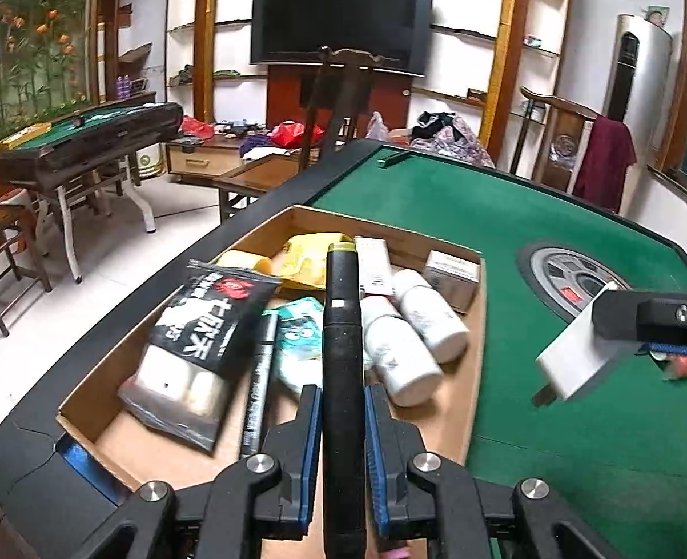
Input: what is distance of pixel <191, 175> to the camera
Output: 2477 mm
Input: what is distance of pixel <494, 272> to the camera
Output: 370 mm
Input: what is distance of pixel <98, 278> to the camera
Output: 1476 mm
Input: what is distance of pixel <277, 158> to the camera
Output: 1535 mm
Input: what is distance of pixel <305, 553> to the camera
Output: 132 mm
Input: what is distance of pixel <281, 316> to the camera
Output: 231 mm
